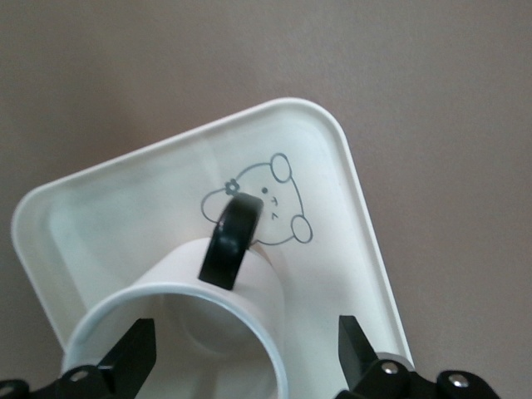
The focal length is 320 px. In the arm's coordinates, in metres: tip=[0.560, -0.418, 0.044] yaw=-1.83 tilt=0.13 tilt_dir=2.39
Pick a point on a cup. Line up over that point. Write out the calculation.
Cup: at (220, 322)
Going straight down, the gripper lands at: (258, 278)
Error right in the image ≈ -0.027 m
Error up in the image ≈ -0.032 m
Image right, in the arm's axes = (cos(yaw), sin(yaw)) = (cos(-1.83), sin(-1.83)) = (-0.256, -0.967)
Image up, in the arm's axes = (-sin(yaw), cos(yaw)) = (0.967, -0.256)
Move = error right × image right + error up × image up = -0.027 × (-0.256, -0.967) + (-0.032) × (0.967, -0.256) = (-0.024, 0.034) m
New position = tip + move = (0.560, -0.418) + (-0.024, 0.034) = (0.536, -0.384) m
Distance to move = √((-0.024)² + 0.034²) = 0.042 m
Lined up before the move (within 0.02 m)? 0.042 ≥ 0.02, so no
